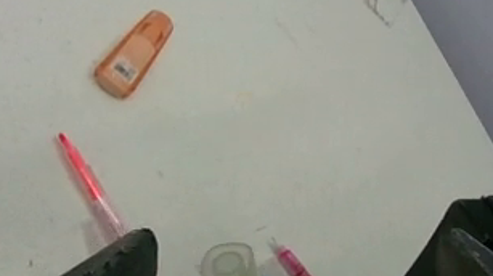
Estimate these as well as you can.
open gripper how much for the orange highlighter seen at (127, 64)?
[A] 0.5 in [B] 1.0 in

B

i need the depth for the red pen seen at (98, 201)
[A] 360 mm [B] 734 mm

A

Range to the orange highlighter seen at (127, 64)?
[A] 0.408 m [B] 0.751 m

A

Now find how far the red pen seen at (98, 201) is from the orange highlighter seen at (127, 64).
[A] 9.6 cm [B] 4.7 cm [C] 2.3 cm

A

